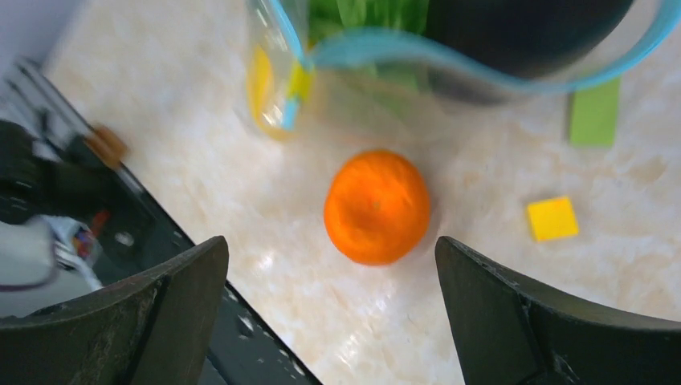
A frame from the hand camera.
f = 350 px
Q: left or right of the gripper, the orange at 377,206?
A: right
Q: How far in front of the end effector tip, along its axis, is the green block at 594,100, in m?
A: 0.118m
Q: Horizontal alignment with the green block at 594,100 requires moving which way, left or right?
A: right
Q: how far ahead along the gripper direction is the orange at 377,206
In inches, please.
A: 2.7in
